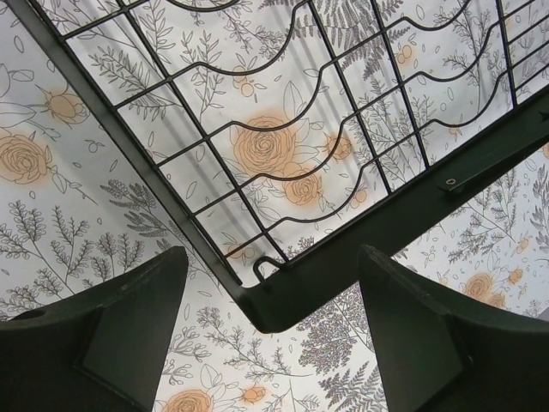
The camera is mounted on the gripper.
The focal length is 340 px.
> does the point at column 323, row 373 sit closer to the lens than the point at column 448, row 339 does
(yes/no)
no
> Which is nearer to us in this shot, the point at column 243, row 23 or the point at column 443, row 390?
the point at column 443, row 390
> distance camera the point at column 312, row 286
about 21.7 centimeters
> What distance separates the point at column 350, row 269 from the camera?
about 21.5 centimeters
> Looking at this photo, what's the depth of the point at column 74, row 287?
about 21.4 centimeters
> Judging from the image, how far is the point at column 323, row 373 from the point at column 448, row 339?
about 27.1 centimeters
